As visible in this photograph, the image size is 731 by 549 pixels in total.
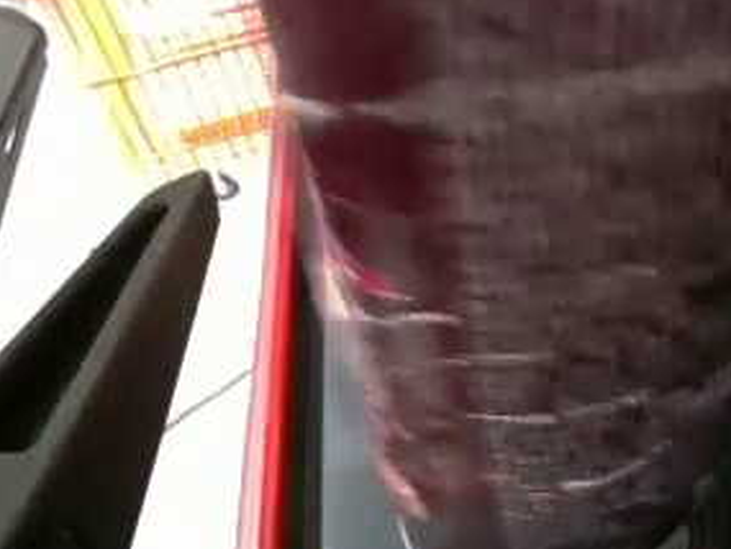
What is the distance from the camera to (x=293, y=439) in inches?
7.86

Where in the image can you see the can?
(562, 229)

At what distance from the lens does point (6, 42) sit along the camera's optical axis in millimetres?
506

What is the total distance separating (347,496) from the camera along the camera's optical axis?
0.19 meters

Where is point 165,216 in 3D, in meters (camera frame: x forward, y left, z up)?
(0.113, 0.025, 0.008)

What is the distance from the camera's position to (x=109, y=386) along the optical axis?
9.2cm

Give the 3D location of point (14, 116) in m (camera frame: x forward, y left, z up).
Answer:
(0.491, 0.192, 0.089)

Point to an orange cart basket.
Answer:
(168, 24)

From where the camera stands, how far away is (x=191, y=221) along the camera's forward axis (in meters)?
0.12

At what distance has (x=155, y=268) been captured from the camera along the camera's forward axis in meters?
0.10

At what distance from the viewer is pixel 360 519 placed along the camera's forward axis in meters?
0.18

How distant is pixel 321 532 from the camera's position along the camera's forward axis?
0.18 meters
